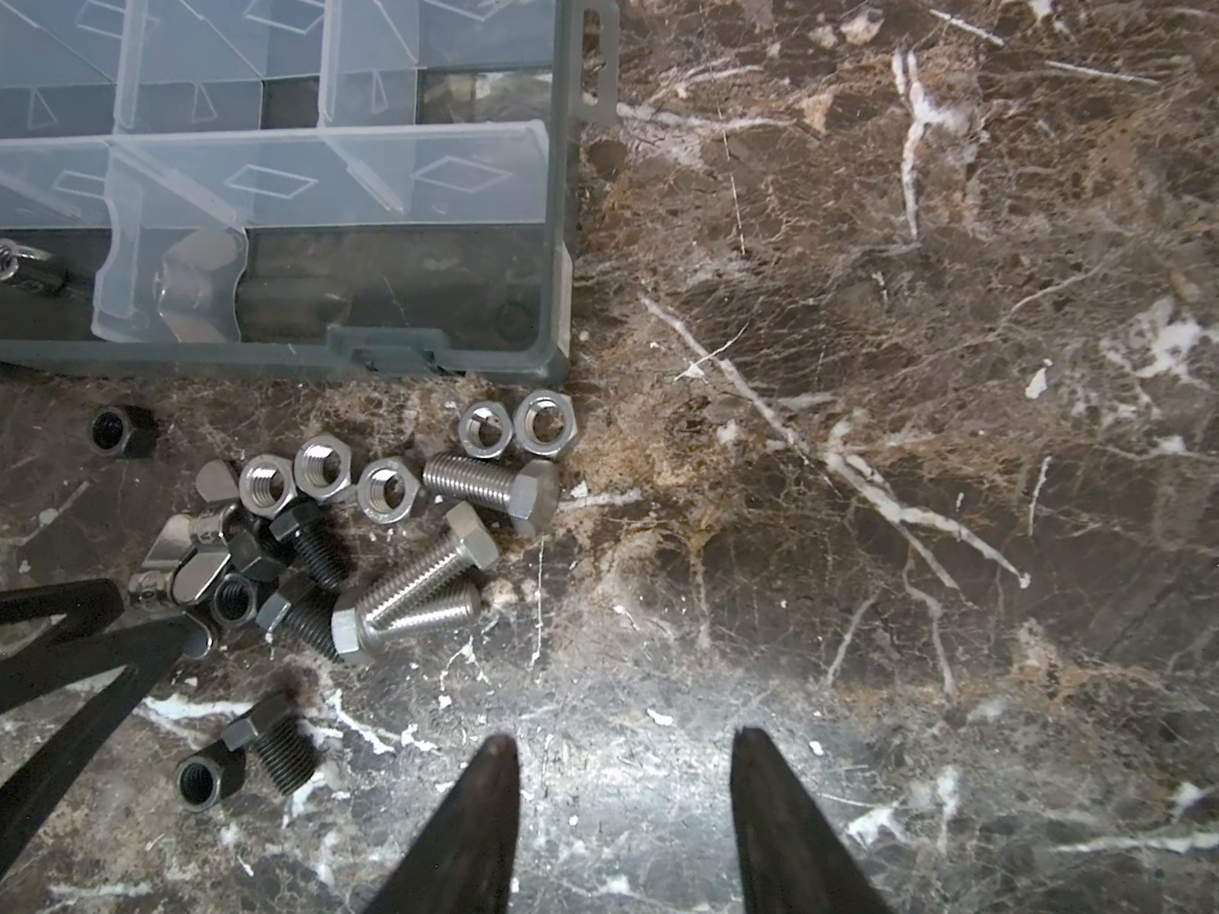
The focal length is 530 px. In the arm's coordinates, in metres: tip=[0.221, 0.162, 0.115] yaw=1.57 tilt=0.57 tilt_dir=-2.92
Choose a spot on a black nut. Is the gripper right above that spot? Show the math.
Black nut: at (123, 429)
Going straight down, the gripper lands at: (662, 629)
Offset right in the picture ≈ -0.233 m
Offset up in the picture ≈ 0.076 m
Picture right, in the arm's axes = (cos(yaw), sin(yaw)) = (cos(1.57), sin(1.57)) = (0.001, 1.000)
Picture up, in the arm's axes = (-sin(yaw), cos(yaw)) = (-1.000, 0.001)
Move = offset right × picture right + offset up × picture up = -0.233 × (0.001, 1.000) + 0.076 × (-1.000, 0.001) = (-0.076, -0.233) m
Target = tip + move = (0.221, 0.162) + (-0.076, -0.233) = (0.145, -0.071) m
Length of the move = √((-0.076)² + (-0.233)²) = 0.245 m
Lined up (within 0.02 m)? 0.245 ≥ 0.02, so no
